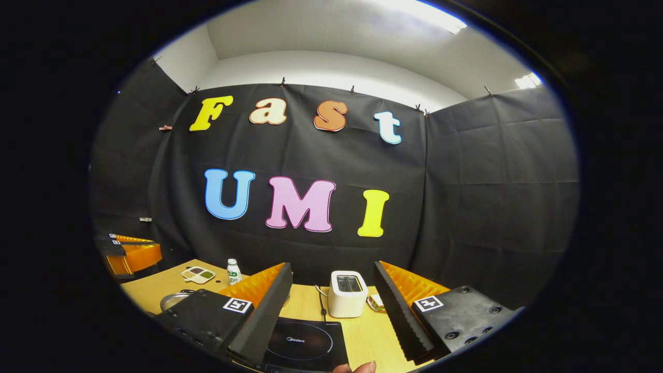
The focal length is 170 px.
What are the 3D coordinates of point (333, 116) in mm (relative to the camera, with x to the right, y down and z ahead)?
(8, -559, 1006)

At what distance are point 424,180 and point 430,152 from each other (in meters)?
0.252

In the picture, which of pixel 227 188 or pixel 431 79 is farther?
pixel 431 79

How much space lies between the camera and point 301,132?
3.150 ft

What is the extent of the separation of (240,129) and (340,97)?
747mm

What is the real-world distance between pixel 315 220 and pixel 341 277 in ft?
1.320

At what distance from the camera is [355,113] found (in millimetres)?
1033

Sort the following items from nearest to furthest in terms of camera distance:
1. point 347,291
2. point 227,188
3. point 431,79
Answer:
1. point 347,291
2. point 227,188
3. point 431,79

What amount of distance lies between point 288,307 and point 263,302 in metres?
0.652

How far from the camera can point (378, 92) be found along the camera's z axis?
116.5 cm

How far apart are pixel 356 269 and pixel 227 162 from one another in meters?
1.065

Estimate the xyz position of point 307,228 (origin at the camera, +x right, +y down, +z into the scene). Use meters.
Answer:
(-0.141, 0.242, 0.905)

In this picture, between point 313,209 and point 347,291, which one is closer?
point 347,291

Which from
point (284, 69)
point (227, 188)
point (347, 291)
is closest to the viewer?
point (347, 291)

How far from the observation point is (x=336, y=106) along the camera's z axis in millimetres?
1022

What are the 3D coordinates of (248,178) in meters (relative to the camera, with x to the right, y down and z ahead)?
(-0.490, -0.081, 0.882)

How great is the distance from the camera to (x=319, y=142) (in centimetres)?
97.2

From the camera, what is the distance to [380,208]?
0.967 metres

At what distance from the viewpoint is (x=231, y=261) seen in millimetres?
540

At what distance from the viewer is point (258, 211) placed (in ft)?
2.878

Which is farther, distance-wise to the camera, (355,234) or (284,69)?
(284,69)

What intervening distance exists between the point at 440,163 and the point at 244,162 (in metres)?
1.256

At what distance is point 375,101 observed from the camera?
3.533 ft
